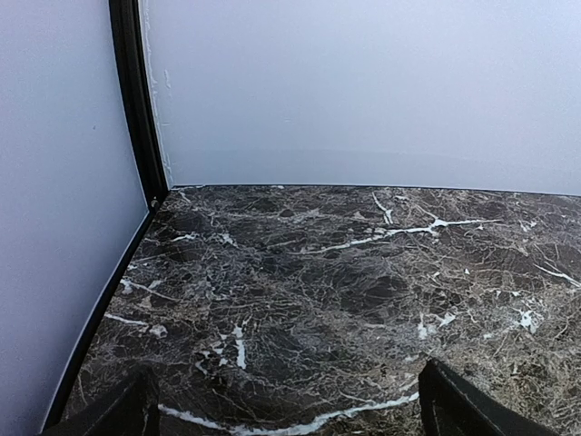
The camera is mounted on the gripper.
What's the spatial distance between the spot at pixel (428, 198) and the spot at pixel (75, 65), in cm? 46.4 cm.
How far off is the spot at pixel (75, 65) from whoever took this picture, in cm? 25.1 cm.
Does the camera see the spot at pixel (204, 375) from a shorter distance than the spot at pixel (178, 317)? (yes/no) Yes.
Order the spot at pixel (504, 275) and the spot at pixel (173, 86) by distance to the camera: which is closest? The spot at pixel (504, 275).
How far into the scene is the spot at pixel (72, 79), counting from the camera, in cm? 24.9 cm.
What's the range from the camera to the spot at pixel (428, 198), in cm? 39.7 cm.
